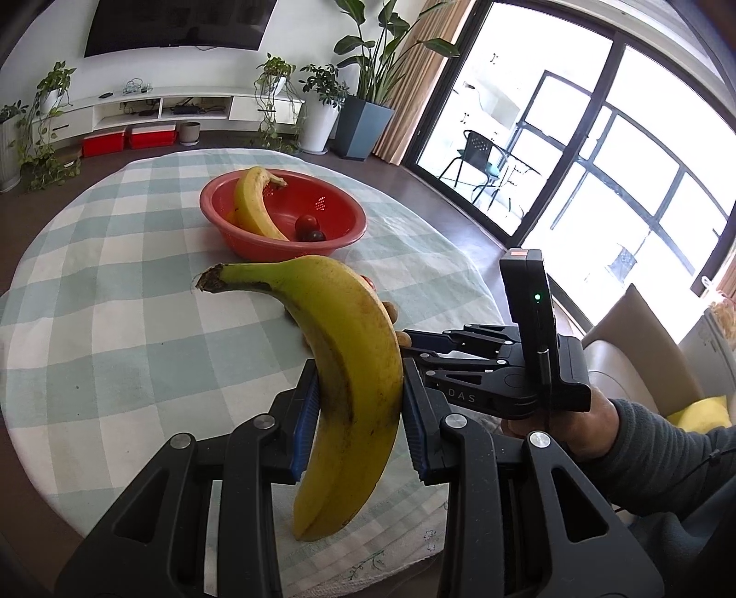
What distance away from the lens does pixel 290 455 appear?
65mm

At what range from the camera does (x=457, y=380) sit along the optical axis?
173mm

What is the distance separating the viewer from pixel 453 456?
64 millimetres

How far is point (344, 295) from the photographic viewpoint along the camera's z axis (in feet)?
0.325

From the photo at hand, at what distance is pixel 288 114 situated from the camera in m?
1.689

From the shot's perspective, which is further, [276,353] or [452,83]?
[452,83]

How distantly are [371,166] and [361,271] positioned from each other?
7.337 ft

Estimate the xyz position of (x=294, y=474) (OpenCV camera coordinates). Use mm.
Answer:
(-17, 46, 61)

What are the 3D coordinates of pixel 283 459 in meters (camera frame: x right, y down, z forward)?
(-0.020, 0.043, 0.064)

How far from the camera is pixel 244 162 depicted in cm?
48.6

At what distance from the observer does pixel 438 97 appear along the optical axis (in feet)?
7.222

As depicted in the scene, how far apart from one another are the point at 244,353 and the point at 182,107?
206.2 cm

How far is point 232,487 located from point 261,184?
314 mm

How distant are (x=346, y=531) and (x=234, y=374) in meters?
0.144

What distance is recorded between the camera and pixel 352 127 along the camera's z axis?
2.017m

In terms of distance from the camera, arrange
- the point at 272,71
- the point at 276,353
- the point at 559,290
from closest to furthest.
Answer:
the point at 276,353, the point at 272,71, the point at 559,290

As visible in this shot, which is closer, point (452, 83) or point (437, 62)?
point (437, 62)

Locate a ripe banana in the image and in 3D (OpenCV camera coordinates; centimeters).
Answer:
(350, 368), at (-0.3, 2.5, 9.4)
